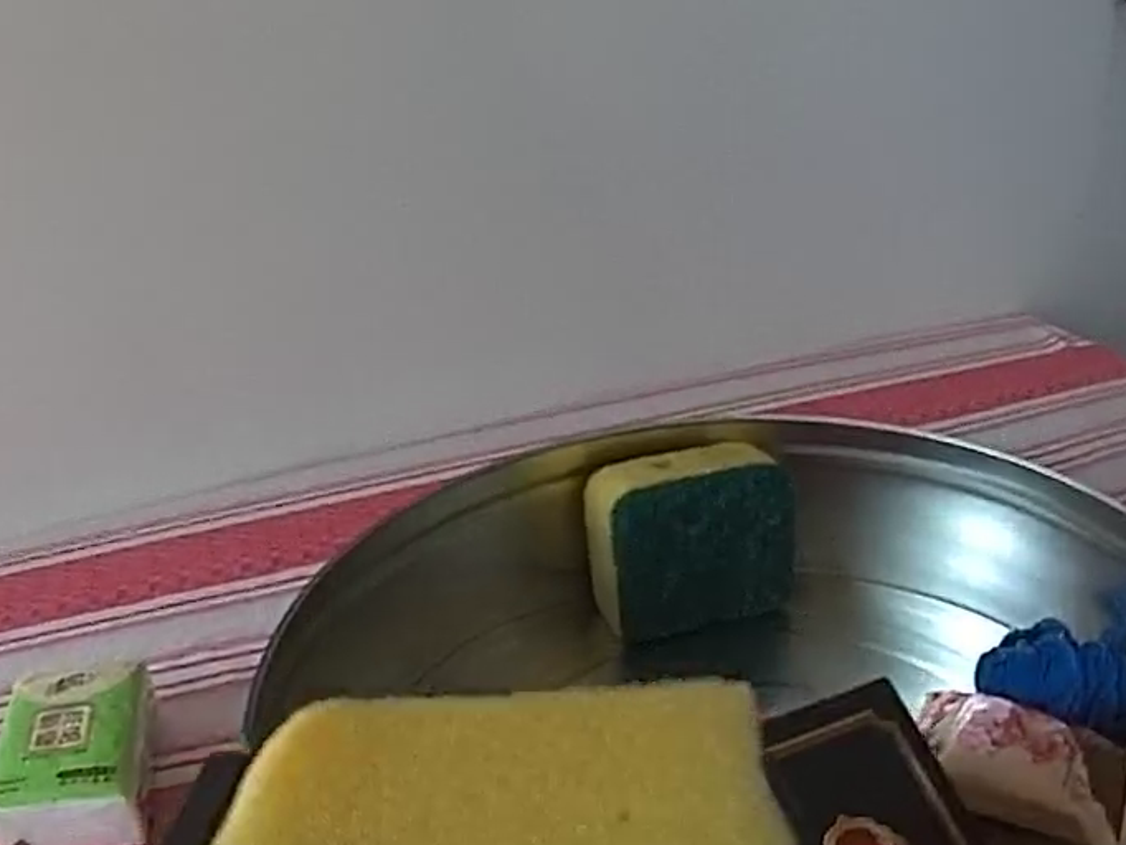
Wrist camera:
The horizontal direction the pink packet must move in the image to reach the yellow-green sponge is left.
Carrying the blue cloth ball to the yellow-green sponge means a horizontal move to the left in the frame.
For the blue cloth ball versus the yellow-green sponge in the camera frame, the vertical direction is down.
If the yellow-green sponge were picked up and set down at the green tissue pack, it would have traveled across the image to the left.
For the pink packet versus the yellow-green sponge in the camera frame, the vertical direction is down.
